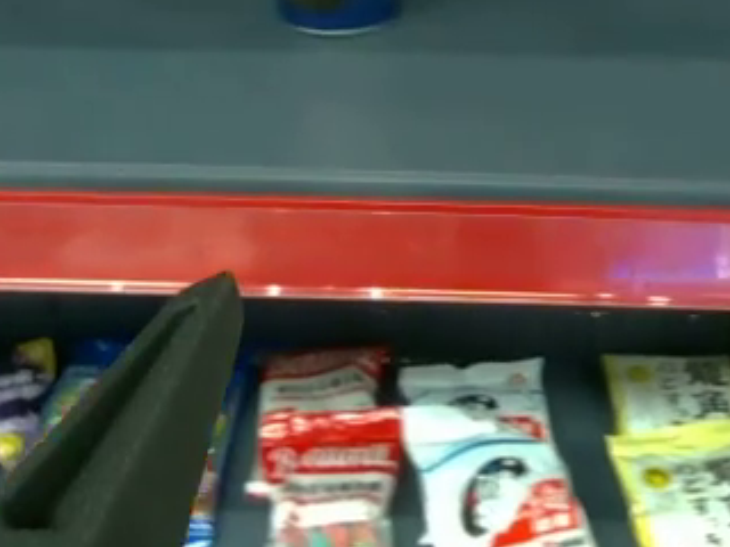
Comparing how far the surface at (585, 49) and the surface at (610, 534) are from the camera, the nearer is the surface at (585, 49).
The extra depth of the surface at (701, 347) over the surface at (667, 144) is 402 millimeters.
The distance between the lens and the surface at (607, 422) is 680 millimeters.
Looking through the camera, the surface at (660, 83) is about 351 millimeters away.
The estimated depth of the surface at (169, 279) from the camera is 316 millimeters.
